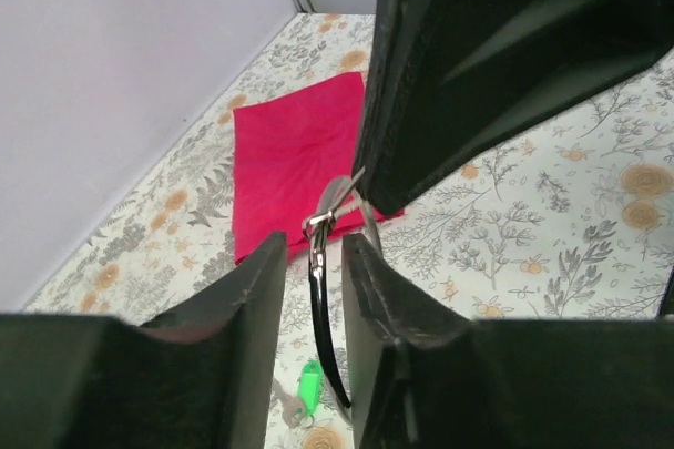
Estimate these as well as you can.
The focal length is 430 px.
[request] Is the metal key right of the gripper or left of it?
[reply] Left.
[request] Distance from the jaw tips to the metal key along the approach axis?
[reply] 2.0 centimeters.
